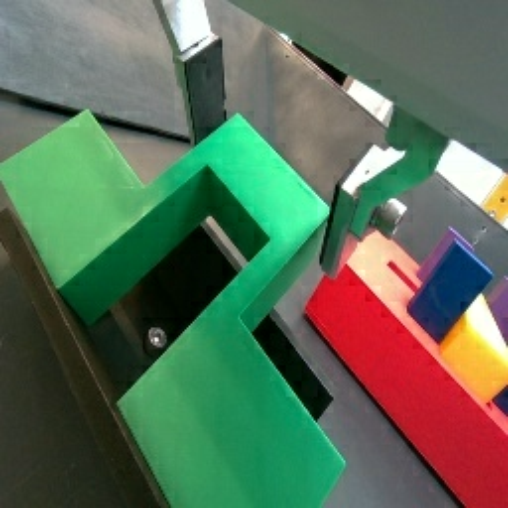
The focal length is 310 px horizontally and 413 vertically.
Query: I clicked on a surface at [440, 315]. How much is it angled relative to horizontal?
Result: 88°
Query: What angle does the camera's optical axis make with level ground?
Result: 24°
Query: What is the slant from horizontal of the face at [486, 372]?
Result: 90°
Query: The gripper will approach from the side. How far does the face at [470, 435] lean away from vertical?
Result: 1°
